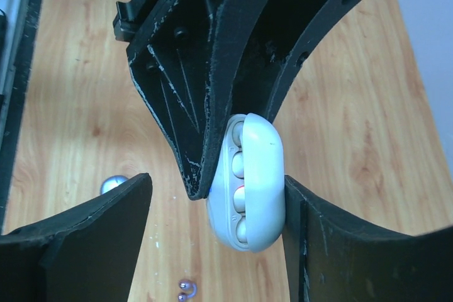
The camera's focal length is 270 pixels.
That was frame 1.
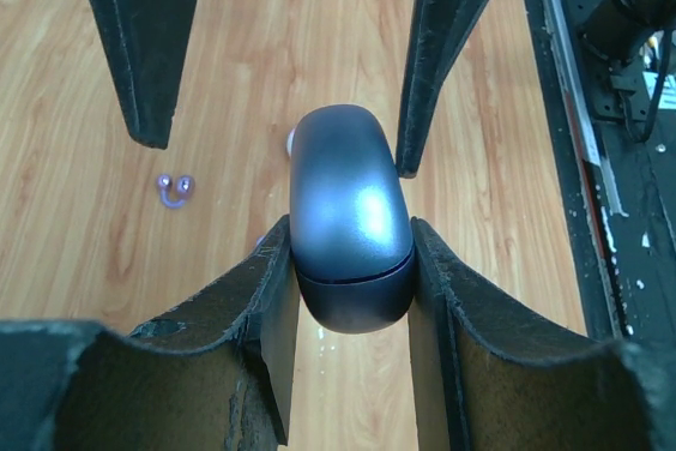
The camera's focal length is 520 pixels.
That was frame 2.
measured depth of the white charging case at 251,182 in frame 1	4.8 inches.
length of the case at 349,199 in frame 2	2.2 inches.
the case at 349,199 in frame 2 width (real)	1.0 inches.
